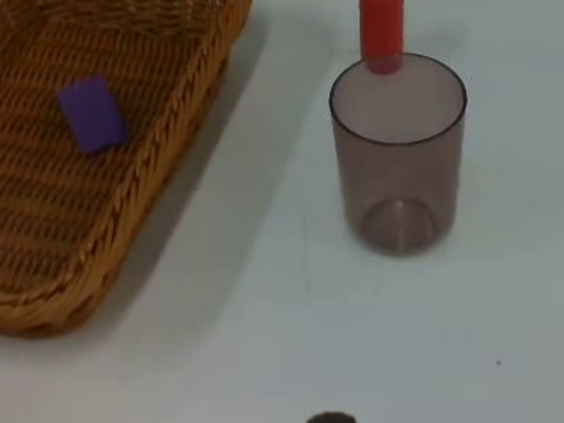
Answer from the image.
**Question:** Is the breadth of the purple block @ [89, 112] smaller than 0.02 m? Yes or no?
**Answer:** No.

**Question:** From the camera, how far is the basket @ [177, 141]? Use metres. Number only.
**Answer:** 0.484

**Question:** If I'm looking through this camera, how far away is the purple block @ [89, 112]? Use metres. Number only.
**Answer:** 0.523

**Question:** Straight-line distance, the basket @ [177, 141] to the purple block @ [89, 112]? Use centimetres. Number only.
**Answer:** 7.5

